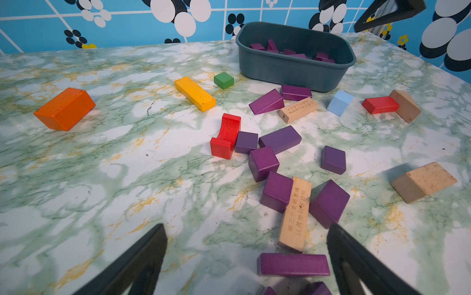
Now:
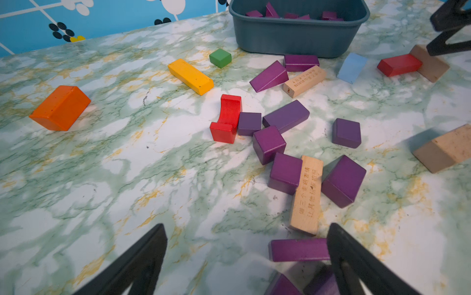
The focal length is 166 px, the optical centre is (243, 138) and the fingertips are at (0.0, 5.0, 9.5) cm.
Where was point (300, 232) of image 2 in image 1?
[287, 249]
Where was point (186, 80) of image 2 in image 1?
[190, 96]
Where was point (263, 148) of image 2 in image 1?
[258, 166]
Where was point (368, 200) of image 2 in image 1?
[351, 223]
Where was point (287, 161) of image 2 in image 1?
[280, 180]
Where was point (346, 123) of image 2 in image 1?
[334, 151]
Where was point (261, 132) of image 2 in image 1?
[257, 151]
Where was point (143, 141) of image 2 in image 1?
[143, 148]
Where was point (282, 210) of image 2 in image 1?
[272, 227]
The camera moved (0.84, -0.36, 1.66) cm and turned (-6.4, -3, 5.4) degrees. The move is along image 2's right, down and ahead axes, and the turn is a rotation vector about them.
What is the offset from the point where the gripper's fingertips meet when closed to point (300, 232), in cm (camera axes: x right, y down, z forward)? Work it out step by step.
Same point in image 1: (287, 249)
Lens distortion: small, but non-square pixels can throw off triangulation
Estimated depth ≈ 16.5 cm
Right of the camera ≈ 5.7 cm
Down from the camera ≈ 8.8 cm
From the fingertips = (right, down, depth) − fingertips = (5.7, 8.8, 16.5) − (0.0, 5.0, 9.5) = (5.7, 3.8, 7.0) cm
Would the fingertips close on that exact spot? no
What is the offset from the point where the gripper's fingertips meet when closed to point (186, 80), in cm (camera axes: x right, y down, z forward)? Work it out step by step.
Same point in image 1: (190, 96)
Lens distortion: small
Corrected for the turn = (190, 96) rotated by (6.4, 3, -5.4) degrees = (193, 81)
Shift in x = 193 − 186 = 7 px, too small to triangulate
Estimated depth ≈ 27.6 cm
Right of the camera ≈ -9.5 cm
Down from the camera ≈ -9.0 cm
From the fingertips = (right, down, depth) − fingertips = (-9.5, -9.0, 27.6) − (0.0, 5.0, 9.5) = (-9.5, -14.0, 18.1) cm
Would the fingertips close on that exact spot? no
